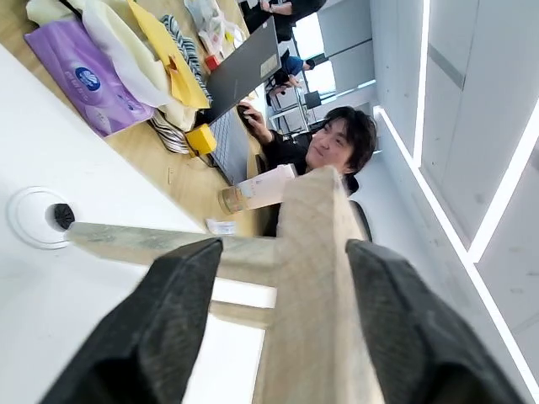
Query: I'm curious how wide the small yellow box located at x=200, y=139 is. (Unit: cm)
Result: 5.0 cm.
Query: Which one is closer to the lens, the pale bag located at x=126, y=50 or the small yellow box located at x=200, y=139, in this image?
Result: The pale bag.
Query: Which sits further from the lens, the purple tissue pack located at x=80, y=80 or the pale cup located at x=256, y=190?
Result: The pale cup.
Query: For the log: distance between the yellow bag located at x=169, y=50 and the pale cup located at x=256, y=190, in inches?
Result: 11.6 in.
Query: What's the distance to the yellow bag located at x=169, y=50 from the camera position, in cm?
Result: 41.3 cm.
